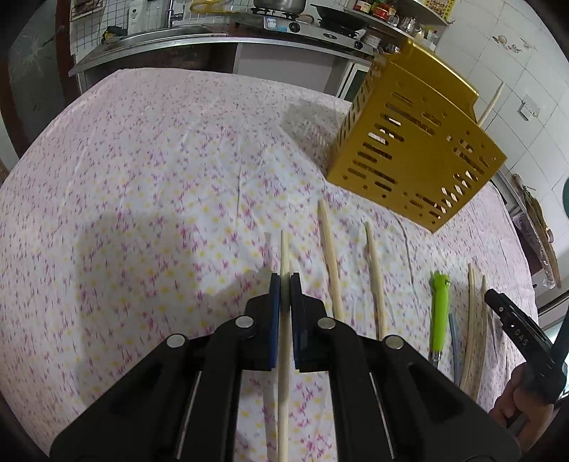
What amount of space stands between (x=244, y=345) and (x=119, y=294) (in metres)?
0.10

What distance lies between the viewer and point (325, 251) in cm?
16.5

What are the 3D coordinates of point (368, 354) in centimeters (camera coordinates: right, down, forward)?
(3.0, 4.5, 6.4)

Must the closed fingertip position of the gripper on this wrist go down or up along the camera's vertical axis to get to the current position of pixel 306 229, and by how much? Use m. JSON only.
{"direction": "up", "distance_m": 0.033}

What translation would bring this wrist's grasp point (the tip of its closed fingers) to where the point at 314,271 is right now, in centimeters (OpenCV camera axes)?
(2.2, -0.3, 2.3)

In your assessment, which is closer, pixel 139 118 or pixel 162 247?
pixel 162 247

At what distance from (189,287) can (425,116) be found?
0.21 m

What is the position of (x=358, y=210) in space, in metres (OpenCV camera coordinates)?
(0.070, -0.015, 0.198)

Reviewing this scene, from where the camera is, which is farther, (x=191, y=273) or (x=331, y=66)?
(x=331, y=66)

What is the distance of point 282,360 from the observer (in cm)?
11.3

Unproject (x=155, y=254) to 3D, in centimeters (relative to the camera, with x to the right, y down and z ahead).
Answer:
(-8.7, 1.9, 12.9)

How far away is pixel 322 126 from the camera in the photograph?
0.27 meters

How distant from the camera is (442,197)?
18.2cm

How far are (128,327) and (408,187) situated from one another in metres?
0.26

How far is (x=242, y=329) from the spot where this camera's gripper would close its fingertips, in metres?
0.06

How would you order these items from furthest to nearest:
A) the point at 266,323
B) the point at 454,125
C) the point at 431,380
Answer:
the point at 454,125 → the point at 266,323 → the point at 431,380

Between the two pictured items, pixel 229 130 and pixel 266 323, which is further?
pixel 229 130

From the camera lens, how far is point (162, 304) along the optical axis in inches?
4.52

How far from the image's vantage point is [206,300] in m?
0.12

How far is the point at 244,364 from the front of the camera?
0.06 metres

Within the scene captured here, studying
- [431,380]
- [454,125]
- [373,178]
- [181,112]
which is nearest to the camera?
[431,380]

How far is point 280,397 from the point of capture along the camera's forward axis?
0.10m

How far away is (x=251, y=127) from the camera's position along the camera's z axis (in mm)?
224

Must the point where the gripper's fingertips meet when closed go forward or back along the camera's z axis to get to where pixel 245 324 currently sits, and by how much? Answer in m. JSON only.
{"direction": "back", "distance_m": 0.056}

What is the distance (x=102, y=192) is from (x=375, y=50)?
1885mm

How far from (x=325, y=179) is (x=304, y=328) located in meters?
0.16
